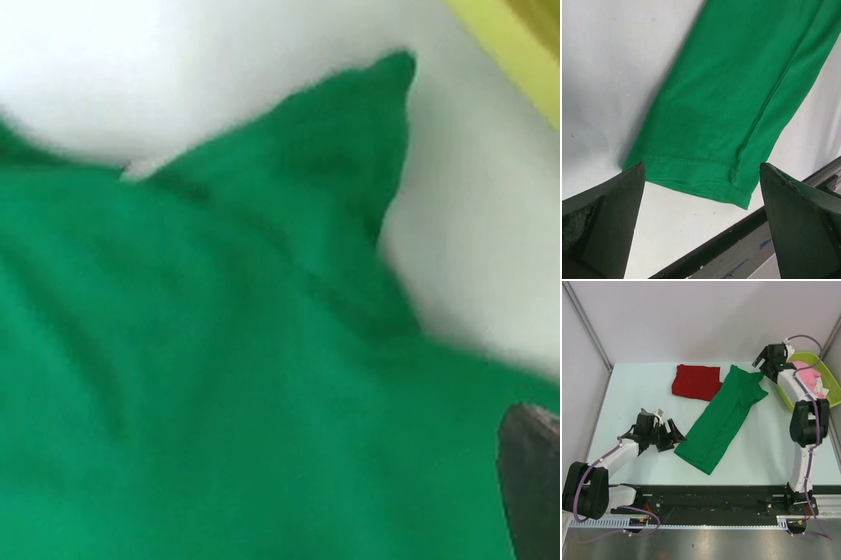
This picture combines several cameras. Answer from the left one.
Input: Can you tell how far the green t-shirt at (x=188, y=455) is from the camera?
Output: 29.2 cm
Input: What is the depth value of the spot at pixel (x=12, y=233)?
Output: 32.8 cm
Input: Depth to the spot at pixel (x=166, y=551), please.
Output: 29.4 cm
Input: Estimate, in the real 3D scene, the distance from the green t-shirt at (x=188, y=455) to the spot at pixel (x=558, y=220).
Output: 13.6 cm
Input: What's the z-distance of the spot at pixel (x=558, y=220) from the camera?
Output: 26.3 cm
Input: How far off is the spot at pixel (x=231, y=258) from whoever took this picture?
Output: 30.0 cm
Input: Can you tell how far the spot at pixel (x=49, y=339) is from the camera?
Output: 31.7 cm
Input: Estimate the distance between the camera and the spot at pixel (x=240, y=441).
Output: 28.5 cm
